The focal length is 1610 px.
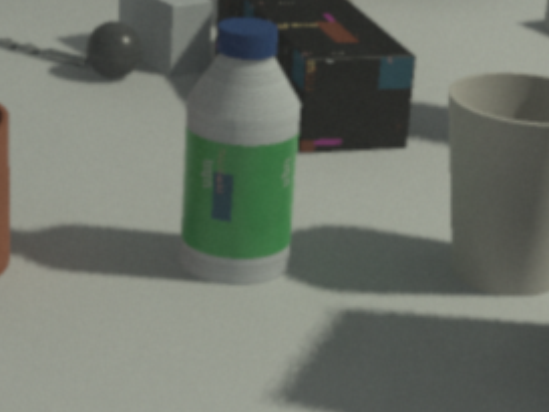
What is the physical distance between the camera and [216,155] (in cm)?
80.8

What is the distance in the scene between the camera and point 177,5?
1.120 meters

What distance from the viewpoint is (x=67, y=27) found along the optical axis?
1230 millimetres

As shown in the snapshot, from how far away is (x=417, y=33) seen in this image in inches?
50.22
